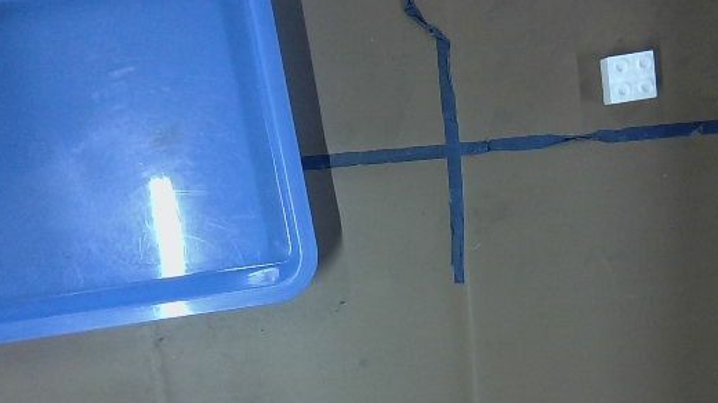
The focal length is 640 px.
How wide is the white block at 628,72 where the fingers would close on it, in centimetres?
3.5 cm or so.
